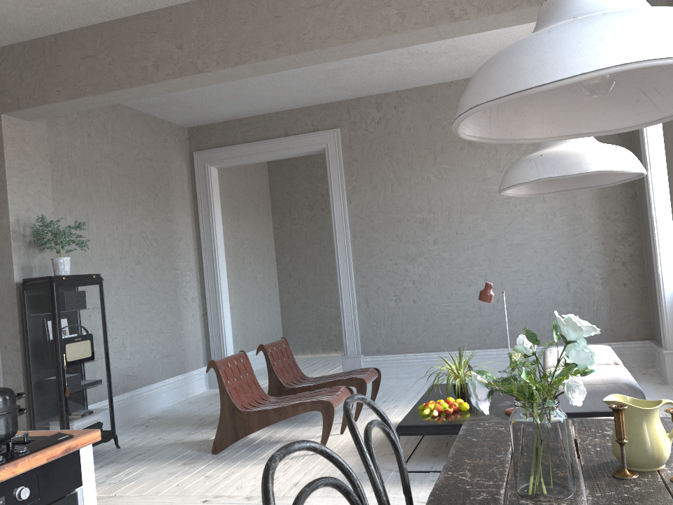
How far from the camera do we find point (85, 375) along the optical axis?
497 cm

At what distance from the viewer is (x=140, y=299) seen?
22.1 ft

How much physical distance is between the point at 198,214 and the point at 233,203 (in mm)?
1108

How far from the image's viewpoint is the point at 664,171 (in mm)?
5415

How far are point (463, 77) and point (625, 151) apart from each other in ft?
18.4

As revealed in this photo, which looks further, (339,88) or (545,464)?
(339,88)

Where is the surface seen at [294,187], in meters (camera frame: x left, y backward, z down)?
(0.67, -10.02, -1.05)

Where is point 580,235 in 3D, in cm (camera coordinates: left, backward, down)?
(-258, -645, -18)

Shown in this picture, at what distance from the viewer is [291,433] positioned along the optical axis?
16.8 feet

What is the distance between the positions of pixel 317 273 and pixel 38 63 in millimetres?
5679

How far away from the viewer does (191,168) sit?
26.0 feet

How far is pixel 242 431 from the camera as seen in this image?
467 cm

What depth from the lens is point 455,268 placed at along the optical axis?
6866 millimetres

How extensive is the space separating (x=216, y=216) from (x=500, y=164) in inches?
139

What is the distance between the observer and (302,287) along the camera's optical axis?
32.7 feet

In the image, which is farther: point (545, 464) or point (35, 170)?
point (35, 170)

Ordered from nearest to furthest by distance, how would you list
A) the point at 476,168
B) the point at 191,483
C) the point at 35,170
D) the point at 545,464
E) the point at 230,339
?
the point at 545,464 → the point at 191,483 → the point at 35,170 → the point at 476,168 → the point at 230,339

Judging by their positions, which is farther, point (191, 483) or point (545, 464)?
point (191, 483)

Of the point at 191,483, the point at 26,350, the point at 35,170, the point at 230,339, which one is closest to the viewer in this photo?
the point at 191,483

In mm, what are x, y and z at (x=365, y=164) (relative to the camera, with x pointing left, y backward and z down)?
(-335, -7204, -1030)

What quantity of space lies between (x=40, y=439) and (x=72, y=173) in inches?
180

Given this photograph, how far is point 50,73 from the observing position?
4.84 metres

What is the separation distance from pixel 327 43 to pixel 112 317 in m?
3.67
